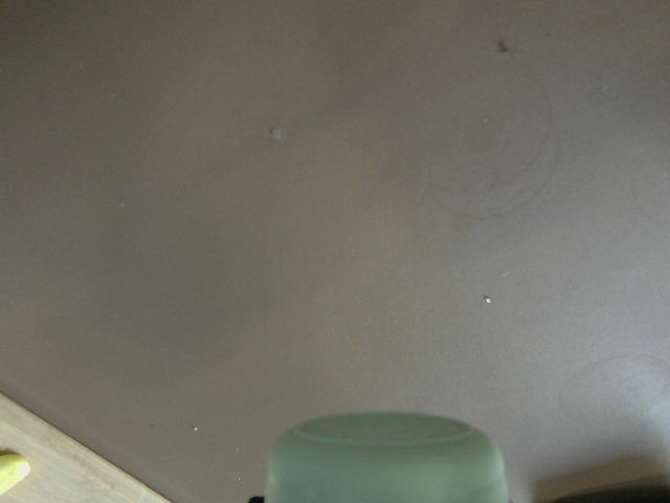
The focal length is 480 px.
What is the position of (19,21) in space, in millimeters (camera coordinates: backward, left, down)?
(-175, 116, -83)

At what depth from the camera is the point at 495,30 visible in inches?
7.14

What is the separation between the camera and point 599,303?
26.3 cm

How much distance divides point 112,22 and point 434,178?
14.2cm

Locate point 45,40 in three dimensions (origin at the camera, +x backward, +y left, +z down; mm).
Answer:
(-180, 108, -78)

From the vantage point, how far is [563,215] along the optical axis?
0.755ft

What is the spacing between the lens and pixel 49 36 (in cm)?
17.9

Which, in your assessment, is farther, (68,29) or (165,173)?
(165,173)

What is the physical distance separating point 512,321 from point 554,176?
0.292 feet

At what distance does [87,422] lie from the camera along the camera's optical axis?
1.028 ft

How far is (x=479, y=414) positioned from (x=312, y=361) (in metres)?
0.121

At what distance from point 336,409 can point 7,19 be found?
26.0 centimetres

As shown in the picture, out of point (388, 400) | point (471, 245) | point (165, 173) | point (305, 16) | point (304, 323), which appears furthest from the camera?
point (388, 400)

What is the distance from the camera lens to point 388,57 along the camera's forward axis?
186 mm

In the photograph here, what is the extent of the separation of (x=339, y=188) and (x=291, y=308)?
0.252ft

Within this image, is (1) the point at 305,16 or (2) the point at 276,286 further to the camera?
(2) the point at 276,286

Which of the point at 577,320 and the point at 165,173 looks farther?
the point at 577,320

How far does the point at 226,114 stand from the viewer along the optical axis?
0.649ft

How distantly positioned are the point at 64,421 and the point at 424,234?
261 millimetres

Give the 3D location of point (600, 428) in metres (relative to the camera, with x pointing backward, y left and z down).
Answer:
(-0.330, -0.180, 0.122)

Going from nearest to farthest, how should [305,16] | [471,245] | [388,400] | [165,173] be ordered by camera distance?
1. [305,16]
2. [165,173]
3. [471,245]
4. [388,400]

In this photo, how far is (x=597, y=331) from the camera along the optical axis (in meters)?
0.276

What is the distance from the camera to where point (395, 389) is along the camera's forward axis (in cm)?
30.1
